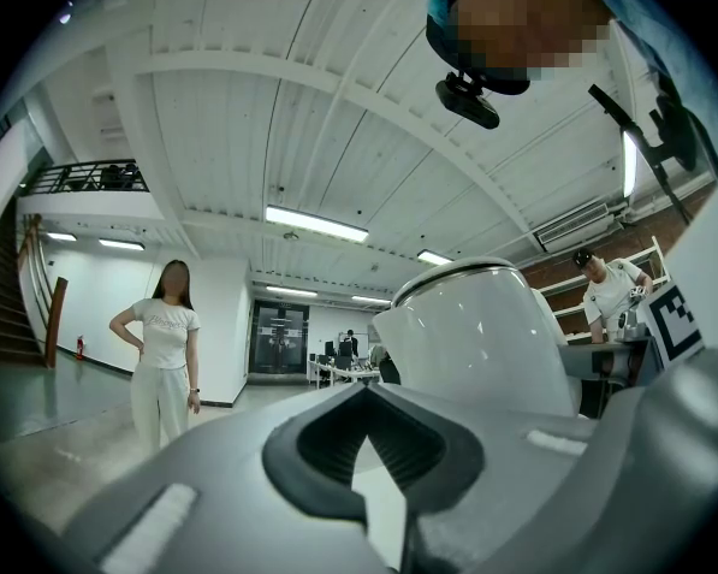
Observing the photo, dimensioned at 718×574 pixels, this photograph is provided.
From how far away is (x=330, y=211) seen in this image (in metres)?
2.264

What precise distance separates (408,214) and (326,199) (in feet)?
3.559

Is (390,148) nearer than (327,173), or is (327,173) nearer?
(390,148)

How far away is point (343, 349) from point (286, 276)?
226.8 cm

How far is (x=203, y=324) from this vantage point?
253.3 centimetres

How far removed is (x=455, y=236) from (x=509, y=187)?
1148 mm

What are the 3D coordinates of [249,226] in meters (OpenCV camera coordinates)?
(-1.533, -0.850, 2.285)

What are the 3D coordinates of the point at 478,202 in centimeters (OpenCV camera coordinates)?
(151.4, -109.4, 196.5)

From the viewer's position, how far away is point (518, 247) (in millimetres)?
2721

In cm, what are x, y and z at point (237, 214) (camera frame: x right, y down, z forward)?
(-169.6, -101.7, 219.8)

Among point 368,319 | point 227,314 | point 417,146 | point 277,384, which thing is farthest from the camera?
point 368,319

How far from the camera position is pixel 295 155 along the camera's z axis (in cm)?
150.2

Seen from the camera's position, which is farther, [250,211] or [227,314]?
[227,314]

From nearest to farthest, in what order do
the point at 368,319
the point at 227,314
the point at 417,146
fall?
the point at 417,146 → the point at 227,314 → the point at 368,319

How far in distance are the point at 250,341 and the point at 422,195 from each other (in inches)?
192.70

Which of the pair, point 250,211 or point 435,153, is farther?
point 250,211

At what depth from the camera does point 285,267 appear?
3812mm

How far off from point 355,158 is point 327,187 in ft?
1.574

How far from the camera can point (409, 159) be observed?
1.542m

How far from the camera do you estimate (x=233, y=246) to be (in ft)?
9.539

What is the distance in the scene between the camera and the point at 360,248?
10.054ft

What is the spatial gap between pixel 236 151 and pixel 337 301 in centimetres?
426.7

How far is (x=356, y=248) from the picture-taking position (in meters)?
3.042
